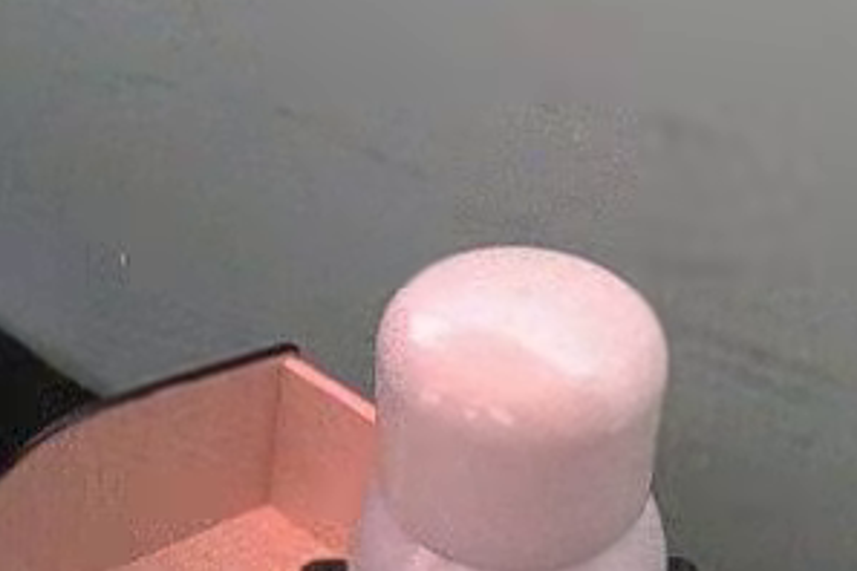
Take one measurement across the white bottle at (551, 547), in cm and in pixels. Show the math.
True size ≈ 3.8 cm
Endpoints: (353, 547), (665, 547)
Apparent size = 665 − 353 = 312 px
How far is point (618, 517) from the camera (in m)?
0.128
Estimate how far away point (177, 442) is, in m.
0.329
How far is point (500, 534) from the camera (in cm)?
12.3
